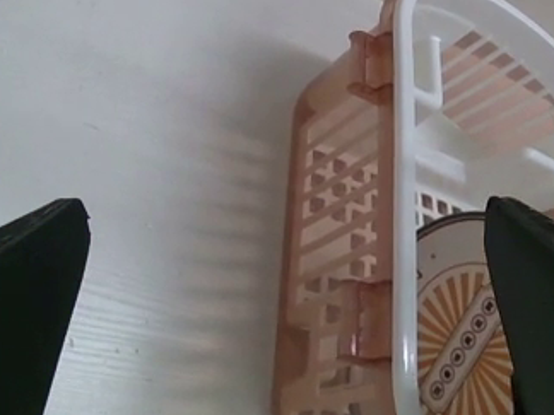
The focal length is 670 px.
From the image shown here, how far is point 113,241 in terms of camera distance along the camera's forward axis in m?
0.459

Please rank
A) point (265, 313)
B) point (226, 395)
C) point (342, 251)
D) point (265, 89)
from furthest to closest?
point (265, 89) → point (265, 313) → point (226, 395) → point (342, 251)

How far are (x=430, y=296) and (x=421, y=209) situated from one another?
16.2cm

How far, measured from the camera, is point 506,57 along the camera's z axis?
58.1 centimetres

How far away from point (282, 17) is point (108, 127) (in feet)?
0.719

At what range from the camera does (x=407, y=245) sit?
384 mm

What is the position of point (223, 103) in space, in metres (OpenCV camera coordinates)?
(-0.044, -0.086, 0.545)

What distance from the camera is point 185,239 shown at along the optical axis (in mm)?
490

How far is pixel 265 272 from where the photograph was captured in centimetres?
52.4

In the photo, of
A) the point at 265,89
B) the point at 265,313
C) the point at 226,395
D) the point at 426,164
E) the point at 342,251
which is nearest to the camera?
the point at 342,251

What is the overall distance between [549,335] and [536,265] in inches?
0.48

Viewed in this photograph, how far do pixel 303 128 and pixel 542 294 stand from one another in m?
0.448

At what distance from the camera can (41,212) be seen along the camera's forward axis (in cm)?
13.7

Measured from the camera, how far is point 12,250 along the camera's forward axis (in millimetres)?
118

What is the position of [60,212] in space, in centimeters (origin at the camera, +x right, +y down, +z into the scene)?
(-4.4, 0.1, 14.1)

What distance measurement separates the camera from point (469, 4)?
52.5 centimetres

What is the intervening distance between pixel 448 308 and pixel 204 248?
0.591 feet

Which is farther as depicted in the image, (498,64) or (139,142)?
(498,64)

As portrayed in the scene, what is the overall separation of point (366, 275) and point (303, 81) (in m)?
0.260

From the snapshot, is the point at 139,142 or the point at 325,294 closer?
the point at 325,294

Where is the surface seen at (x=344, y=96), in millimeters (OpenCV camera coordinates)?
(50, -81, 483)

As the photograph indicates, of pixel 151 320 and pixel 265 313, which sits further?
pixel 265 313

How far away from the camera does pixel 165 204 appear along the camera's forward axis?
489mm
